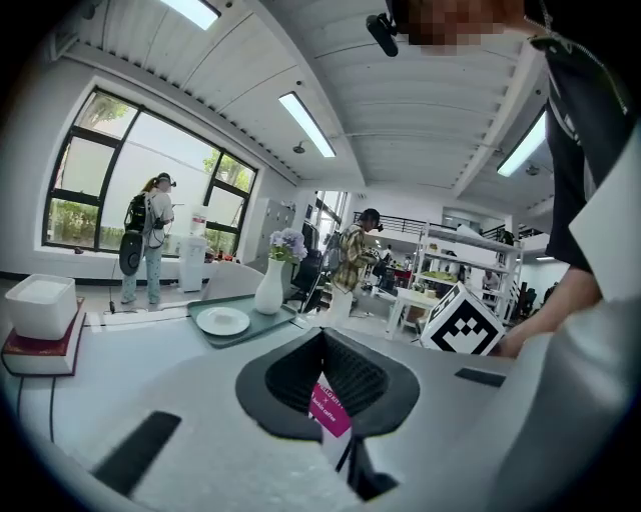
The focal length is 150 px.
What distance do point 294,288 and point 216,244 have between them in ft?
6.332

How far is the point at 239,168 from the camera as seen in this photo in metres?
2.828

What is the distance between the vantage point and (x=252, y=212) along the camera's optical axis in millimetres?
3068

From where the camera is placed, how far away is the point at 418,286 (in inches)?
64.83

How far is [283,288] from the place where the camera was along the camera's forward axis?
9.308ft

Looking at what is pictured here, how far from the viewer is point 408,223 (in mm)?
7714

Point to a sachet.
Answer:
[333,412]

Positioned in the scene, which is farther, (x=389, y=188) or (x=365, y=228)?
(x=389, y=188)

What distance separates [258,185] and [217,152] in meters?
1.110

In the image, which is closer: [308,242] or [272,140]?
[272,140]

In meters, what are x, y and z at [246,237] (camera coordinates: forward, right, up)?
(3.087, -1.597, 0.360)

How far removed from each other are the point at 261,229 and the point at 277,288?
2653mm

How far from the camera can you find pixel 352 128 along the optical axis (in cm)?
183.1

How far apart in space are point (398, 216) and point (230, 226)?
8.089m

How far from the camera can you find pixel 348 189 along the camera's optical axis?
354.1 cm

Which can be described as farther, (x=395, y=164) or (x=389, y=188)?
(x=389, y=188)

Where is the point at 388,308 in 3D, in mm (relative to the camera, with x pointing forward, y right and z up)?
(2996, 1439, -1169)

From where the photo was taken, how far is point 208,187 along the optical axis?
2357 millimetres
